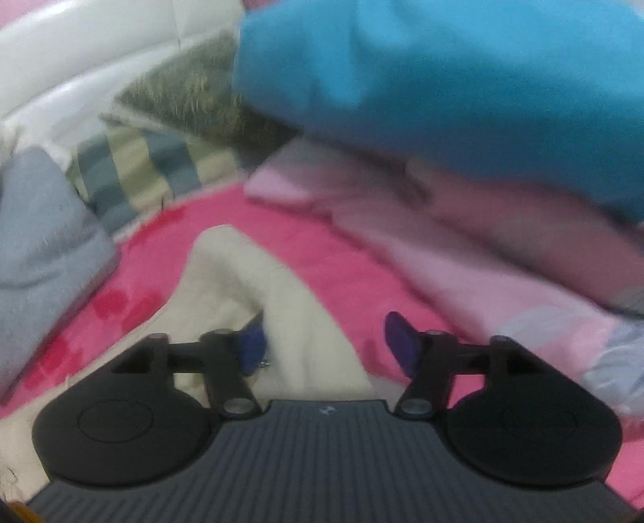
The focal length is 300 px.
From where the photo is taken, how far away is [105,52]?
0.35 metres

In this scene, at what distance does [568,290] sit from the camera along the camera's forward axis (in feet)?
0.48

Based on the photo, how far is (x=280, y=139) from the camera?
0.37 m

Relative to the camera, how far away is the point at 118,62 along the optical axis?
378 mm

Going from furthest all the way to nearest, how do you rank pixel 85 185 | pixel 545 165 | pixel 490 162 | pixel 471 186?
pixel 85 185 → pixel 471 186 → pixel 490 162 → pixel 545 165

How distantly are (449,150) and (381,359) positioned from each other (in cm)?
14.1

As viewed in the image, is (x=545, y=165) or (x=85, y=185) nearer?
(x=545, y=165)

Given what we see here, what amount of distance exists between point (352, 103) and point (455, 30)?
8.9cm

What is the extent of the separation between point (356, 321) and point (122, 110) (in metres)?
0.49

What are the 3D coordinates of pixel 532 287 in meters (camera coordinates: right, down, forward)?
(0.131, 0.026, 0.159)

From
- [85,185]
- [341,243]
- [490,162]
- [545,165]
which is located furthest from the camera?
[85,185]

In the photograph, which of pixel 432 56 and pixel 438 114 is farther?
pixel 438 114

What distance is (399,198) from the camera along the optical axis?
0.815 ft

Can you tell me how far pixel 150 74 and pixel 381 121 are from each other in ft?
1.47

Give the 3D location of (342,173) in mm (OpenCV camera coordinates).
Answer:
(15, -70, 282)

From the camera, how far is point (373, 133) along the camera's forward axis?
0.668ft

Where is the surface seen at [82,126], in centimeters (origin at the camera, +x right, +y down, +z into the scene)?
(-43.1, -21.3, 36.8)

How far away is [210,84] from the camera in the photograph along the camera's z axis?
13.69 inches

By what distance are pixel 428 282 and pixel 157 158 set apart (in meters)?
0.36

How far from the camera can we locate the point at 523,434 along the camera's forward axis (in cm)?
4.1

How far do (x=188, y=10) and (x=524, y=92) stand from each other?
64.3 centimetres

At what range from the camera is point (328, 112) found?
8.39 inches

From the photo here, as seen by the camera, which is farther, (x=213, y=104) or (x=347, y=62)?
(x=213, y=104)
